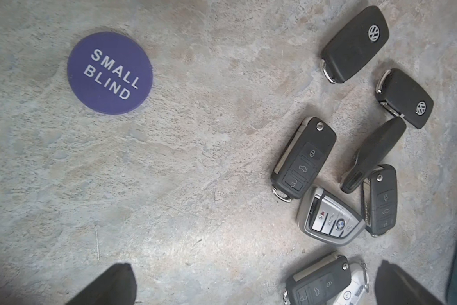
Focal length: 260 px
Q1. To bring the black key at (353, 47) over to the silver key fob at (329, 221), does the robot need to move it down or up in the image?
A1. down

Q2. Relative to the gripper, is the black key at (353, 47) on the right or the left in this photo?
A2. right

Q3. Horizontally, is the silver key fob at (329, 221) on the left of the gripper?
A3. no

